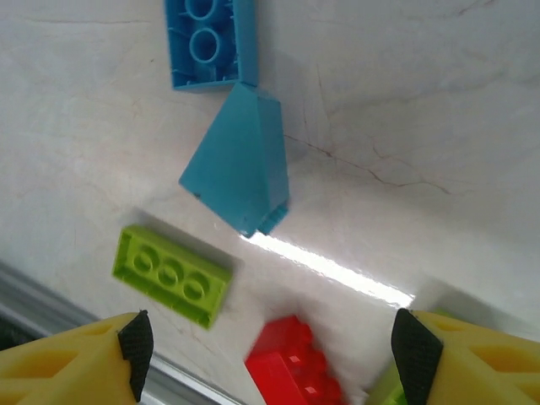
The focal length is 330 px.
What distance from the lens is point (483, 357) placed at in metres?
0.069

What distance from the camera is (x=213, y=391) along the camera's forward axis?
0.646 ft

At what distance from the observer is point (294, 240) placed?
0.525 ft

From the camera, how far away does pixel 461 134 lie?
0.424ft

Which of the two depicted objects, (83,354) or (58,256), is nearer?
(83,354)

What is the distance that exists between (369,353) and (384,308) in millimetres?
26

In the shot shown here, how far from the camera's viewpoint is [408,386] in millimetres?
84

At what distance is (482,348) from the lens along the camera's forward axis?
69 millimetres

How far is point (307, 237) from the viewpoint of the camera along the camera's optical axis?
0.158 m

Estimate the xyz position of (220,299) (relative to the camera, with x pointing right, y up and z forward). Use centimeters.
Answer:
(-2.2, -4.7, 16.4)

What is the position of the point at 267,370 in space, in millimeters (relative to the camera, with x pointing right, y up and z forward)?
(1, -73, 144)

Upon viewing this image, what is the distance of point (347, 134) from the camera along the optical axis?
14.2 centimetres

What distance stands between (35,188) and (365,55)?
20.4 cm

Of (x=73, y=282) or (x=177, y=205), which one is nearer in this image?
(x=177, y=205)

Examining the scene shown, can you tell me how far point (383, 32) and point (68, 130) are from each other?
0.171 meters

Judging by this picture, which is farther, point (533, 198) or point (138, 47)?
point (138, 47)

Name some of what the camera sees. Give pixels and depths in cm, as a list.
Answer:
- teal wedge-shaped brick [240, 169]: 12.6 cm
- blue rectangular brick [207, 43]: 13.5 cm
- red studded brick [291, 367]: 14.2 cm

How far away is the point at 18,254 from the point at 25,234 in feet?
0.059
